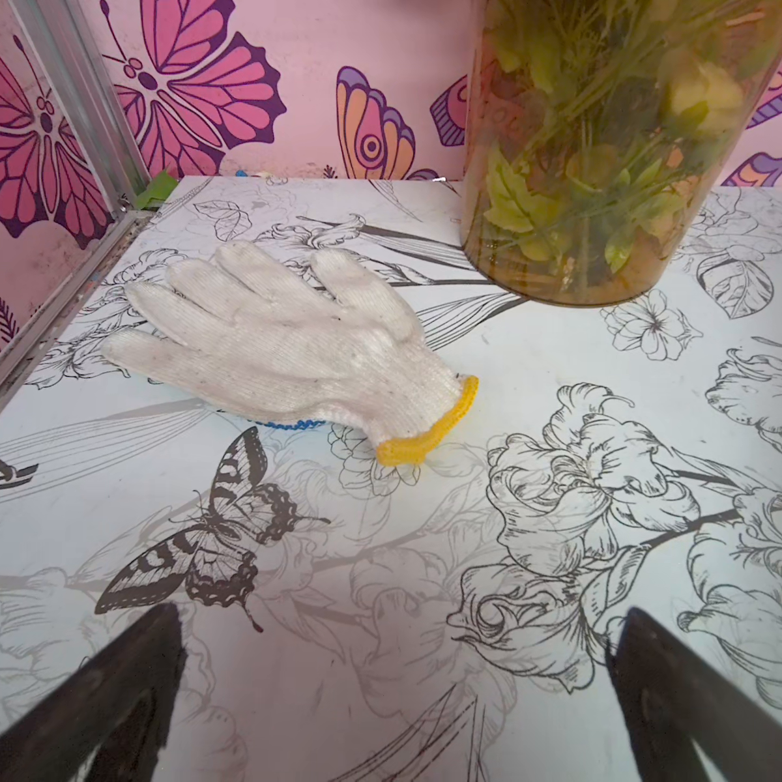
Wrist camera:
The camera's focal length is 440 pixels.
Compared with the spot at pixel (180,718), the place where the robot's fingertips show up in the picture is higher.
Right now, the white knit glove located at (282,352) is 17.5 cm from the gripper tips.
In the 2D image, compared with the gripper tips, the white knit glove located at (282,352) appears higher.
